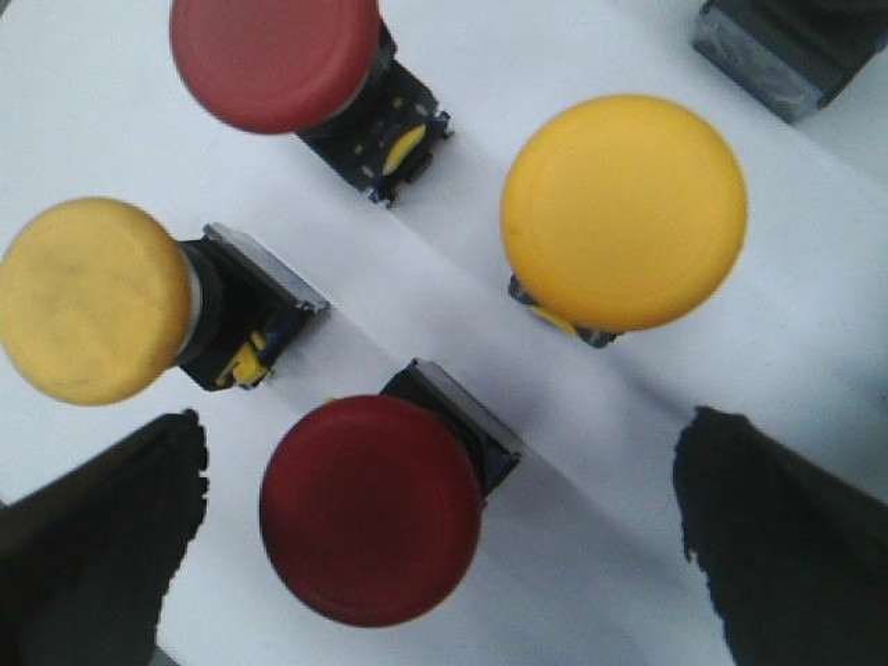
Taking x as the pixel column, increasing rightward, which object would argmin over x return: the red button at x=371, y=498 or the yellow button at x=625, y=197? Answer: The red button.
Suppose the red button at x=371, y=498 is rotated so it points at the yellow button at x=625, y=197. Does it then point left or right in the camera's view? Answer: Right.
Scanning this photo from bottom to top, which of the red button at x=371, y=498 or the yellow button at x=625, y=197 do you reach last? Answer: The yellow button.
